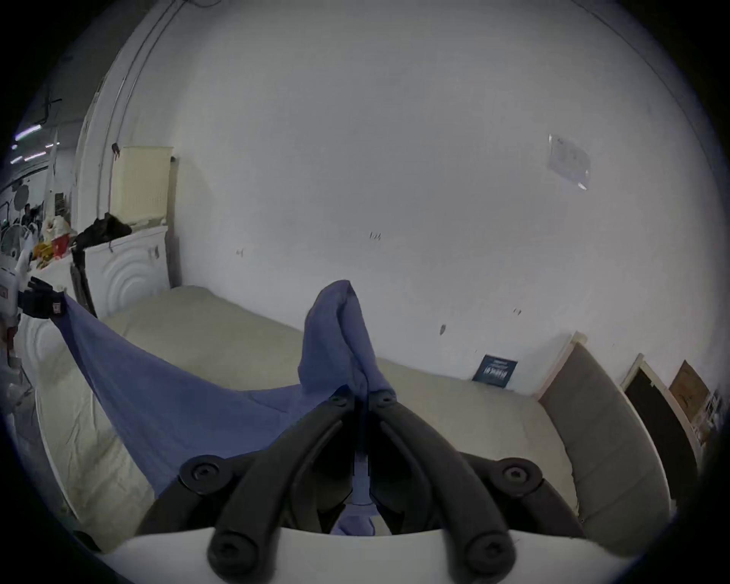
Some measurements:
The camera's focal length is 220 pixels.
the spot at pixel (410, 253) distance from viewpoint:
74.3 cm
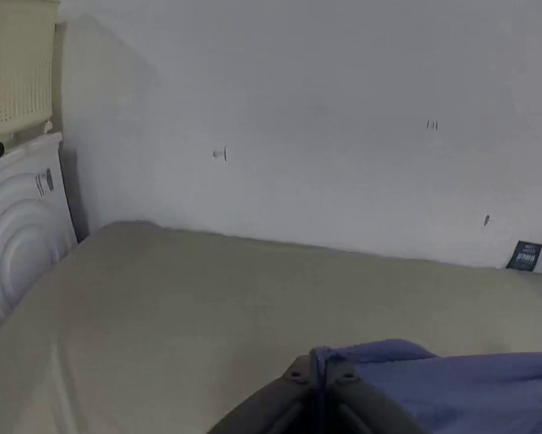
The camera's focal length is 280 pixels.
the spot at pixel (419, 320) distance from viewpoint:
60.7 cm
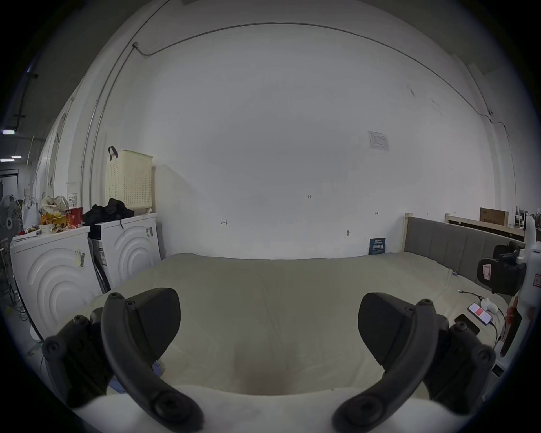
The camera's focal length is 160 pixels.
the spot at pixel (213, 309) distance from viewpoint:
55.1 cm
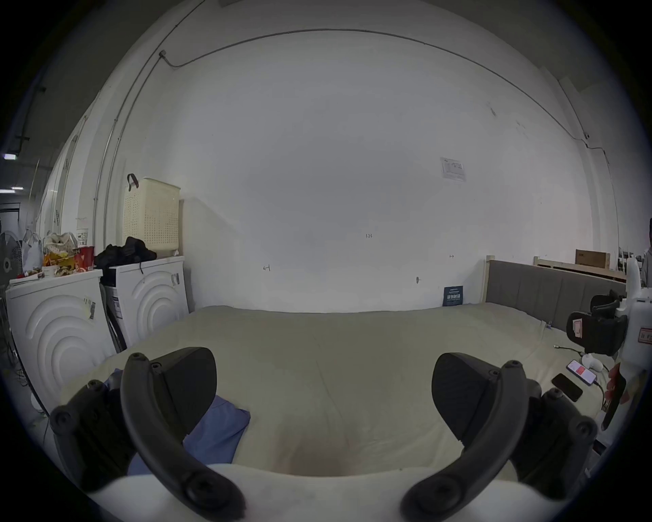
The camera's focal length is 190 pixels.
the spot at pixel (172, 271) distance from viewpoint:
96.0 cm
